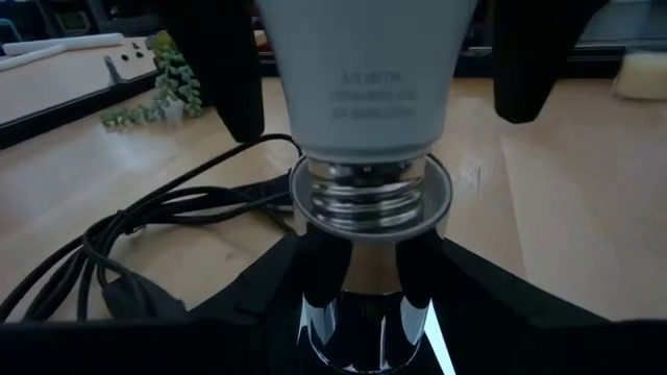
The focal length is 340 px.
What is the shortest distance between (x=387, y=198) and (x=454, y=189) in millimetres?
162

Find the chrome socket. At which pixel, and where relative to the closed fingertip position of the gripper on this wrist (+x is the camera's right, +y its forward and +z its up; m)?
[364, 306], offset (-0.003, -0.021, -0.011)

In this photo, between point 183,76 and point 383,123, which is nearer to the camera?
point 383,123

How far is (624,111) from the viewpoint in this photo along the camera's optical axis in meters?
0.294

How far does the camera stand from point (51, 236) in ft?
0.687

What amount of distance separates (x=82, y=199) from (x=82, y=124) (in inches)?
8.04

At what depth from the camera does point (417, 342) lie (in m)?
0.103

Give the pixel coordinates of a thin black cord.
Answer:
(123, 222)

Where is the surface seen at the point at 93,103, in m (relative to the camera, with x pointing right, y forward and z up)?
(-0.310, 0.427, 0.111)

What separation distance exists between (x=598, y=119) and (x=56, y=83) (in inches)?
30.51

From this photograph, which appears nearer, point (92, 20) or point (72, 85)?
point (72, 85)

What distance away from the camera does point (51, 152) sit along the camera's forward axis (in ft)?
1.074

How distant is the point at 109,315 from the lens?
152 mm

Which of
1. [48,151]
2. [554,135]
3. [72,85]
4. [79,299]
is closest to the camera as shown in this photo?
[79,299]

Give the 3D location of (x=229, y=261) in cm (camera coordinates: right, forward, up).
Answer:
(-5.6, 17.9, -3.8)

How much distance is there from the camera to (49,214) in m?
0.233

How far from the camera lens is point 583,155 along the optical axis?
0.787 feet

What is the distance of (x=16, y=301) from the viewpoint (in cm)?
15.6

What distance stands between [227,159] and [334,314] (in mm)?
216
